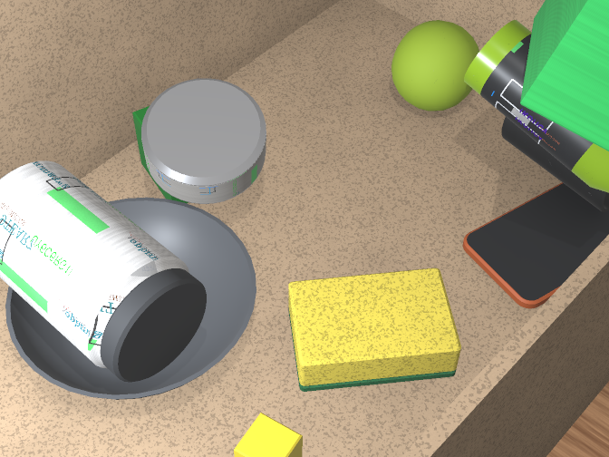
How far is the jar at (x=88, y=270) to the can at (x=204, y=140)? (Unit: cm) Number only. 14.4
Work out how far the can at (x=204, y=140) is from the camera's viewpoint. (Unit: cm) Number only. 63.7
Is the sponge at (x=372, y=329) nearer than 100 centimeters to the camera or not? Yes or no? yes
